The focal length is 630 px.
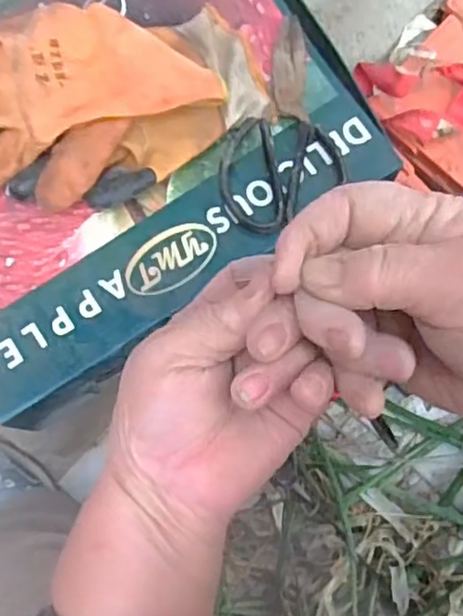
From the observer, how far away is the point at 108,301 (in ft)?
1.598

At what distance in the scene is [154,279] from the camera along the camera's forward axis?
0.489 meters

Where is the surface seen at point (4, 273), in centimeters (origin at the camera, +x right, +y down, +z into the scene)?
(-17.4, -2.3, 50.0)

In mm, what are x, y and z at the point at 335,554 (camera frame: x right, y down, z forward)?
(114, 270, 648)

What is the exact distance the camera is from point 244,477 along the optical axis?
10.08 inches

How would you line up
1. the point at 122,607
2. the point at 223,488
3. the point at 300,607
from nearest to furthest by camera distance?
the point at 122,607 → the point at 223,488 → the point at 300,607

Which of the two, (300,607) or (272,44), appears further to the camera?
(300,607)

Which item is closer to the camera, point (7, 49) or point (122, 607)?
point (122, 607)

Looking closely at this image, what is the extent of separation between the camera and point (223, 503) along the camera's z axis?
0.253 m

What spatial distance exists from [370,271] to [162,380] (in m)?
0.089

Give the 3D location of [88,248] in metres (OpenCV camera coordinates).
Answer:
(-0.109, -0.042, 0.501)

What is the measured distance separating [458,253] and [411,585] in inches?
21.29

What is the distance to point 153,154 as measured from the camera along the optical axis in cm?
49.6

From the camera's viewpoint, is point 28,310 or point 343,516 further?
point 343,516

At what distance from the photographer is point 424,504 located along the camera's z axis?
0.667 meters

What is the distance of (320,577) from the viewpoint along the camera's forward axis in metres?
0.650

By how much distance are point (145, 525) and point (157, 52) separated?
0.359 m

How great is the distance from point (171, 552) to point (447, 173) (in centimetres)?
45.8

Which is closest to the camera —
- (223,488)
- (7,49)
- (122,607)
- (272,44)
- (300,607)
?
(122,607)

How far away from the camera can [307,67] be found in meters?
0.531

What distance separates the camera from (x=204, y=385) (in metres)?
0.248

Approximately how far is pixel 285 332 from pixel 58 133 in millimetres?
315

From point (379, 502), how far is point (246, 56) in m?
0.449
